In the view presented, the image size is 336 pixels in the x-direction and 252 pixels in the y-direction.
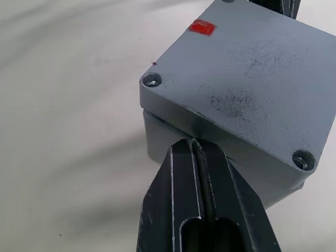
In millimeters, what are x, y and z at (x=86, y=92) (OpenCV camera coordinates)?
(-53, -22, 169)

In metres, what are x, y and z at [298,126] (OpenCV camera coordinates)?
(0.045, 0.000, 0.088)

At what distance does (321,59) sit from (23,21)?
214 mm

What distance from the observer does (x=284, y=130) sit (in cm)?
8.7

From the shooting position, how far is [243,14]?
0.390 ft

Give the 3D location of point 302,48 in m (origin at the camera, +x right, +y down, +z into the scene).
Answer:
(0.059, -0.034, 0.111)

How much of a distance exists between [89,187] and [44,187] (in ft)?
0.076

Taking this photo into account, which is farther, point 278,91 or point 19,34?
point 19,34

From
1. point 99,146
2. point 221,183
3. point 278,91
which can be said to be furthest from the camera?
point 99,146

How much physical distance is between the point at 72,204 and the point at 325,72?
0.132 m

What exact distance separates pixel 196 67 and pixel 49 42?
0.144 meters

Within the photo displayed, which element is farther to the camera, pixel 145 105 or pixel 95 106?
pixel 95 106

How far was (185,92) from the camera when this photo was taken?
92mm

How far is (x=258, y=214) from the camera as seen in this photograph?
0.202 ft

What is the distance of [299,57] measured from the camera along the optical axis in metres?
0.108

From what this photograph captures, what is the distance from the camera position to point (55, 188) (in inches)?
5.29

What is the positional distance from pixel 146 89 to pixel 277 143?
0.157ft

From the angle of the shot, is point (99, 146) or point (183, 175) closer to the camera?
point (183, 175)

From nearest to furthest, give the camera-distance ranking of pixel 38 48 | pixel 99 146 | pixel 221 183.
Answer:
pixel 221 183 → pixel 99 146 → pixel 38 48

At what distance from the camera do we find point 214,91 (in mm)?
94

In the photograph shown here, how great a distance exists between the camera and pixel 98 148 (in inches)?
5.78

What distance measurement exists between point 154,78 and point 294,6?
3.36 inches

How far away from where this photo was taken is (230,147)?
0.291ft
